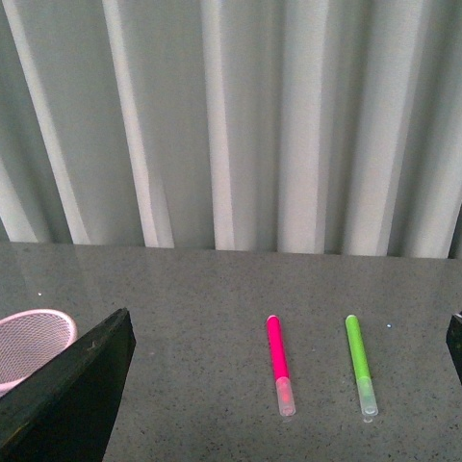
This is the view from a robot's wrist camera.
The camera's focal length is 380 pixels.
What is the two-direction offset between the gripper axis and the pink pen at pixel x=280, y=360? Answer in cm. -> right 2.2 and down 26.3
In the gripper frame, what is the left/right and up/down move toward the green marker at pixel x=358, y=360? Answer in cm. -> right 10.9 and down 26.3
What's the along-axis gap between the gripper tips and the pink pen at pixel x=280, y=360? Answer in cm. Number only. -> 22.3
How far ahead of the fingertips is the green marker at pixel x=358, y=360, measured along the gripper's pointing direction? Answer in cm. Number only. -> 22.3
